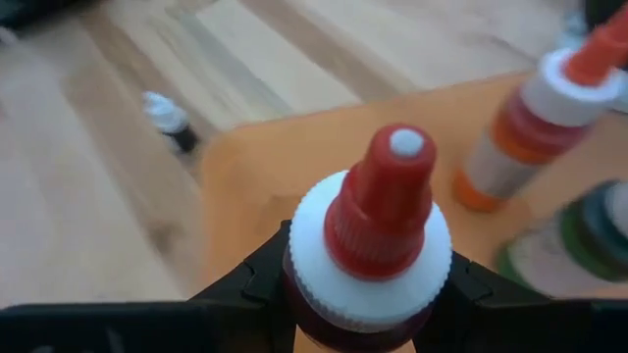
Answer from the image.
Operator: Guess how far the point at (519, 205) is from the lens. Tell me briefly.
Robot: Depth: 196 millimeters.
Operator: Determine the additional camera distance of the point at (0, 157) over the point at (208, 175). Tell me briefly.
Robot: My estimate is 90 millimeters.
Operator: what depth is the point at (194, 210) at
Tell me briefly.
Robot: 209 millimeters or so.
Operator: Can you tell how far the point at (527, 88) is from the camera? Tell me briefly.
Robot: About 126 millimeters from the camera.
Operator: How far does the point at (0, 157) sit from the point at (194, 210)? Tell me briefly.
Robot: 167 millimeters or so.
Operator: what depth is the point at (508, 125) at
Tell me briefly.
Robot: Approximately 138 millimeters.
Operator: Along the viewing direction, how far away is the point at (219, 112)? Tell me briefly.
Robot: It's about 248 millimeters away.
